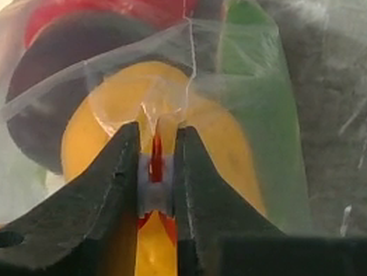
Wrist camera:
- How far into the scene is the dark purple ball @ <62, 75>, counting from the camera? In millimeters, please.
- It's roughly 232 millimeters from the lens.
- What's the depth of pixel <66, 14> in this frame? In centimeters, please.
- Close to 26 centimeters.
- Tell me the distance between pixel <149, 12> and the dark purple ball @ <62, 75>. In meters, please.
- Estimated: 0.05 meters.
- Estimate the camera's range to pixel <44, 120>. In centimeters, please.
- 23 centimeters, roughly.
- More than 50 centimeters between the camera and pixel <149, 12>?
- no
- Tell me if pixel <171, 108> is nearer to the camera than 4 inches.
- no
